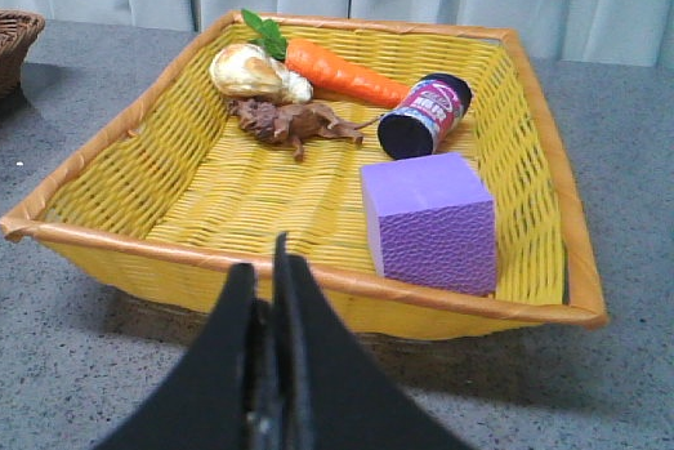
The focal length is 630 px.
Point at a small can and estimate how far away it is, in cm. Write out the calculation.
Pixel: (411, 130)
Edge pixels: (388, 154), (462, 80)
Size in the image = √((462 − 388)² + (154 − 80)²) = 105 px
Real size ≈ 8.7 cm
Distance = focal length × real size / size in the image = 630 × 8.7 / 105 = 52.2 cm
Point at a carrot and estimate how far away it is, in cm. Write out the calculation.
Pixel: (331, 72)
Edge pixels: (310, 80), (326, 49)
Size in the image = √((326 − 310)² + (80 − 49)²) = 35 px
Real size ≈ 3.4 cm
Distance = focal length × real size / size in the image = 630 × 3.4 / 35 = 61.2 cm
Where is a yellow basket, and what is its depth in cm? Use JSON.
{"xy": [172, 197], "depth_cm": 45.6}
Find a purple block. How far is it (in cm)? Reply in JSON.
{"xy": [429, 208], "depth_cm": 32.9}
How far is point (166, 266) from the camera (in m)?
0.311
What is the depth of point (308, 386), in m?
0.074
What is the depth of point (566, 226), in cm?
33.0
